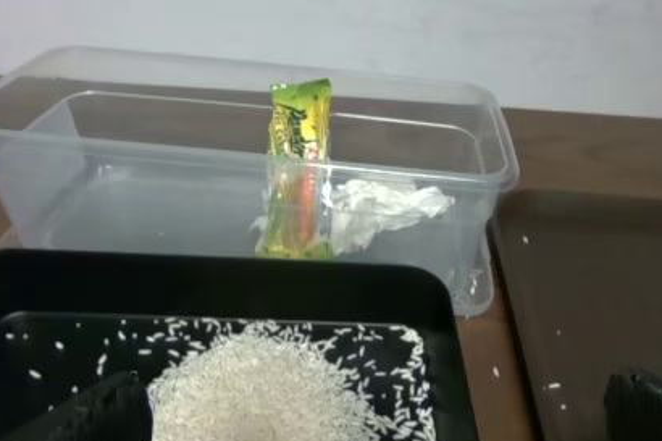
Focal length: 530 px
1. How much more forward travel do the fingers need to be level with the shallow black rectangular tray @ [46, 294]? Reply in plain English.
Something like 0.18 m.
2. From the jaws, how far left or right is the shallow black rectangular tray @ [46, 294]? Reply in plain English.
It's 0.19 m to the left.
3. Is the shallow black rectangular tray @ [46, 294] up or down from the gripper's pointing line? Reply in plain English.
It's down.
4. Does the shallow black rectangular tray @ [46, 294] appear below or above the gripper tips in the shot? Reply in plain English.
In the shot, the shallow black rectangular tray @ [46, 294] is above the gripper tips.
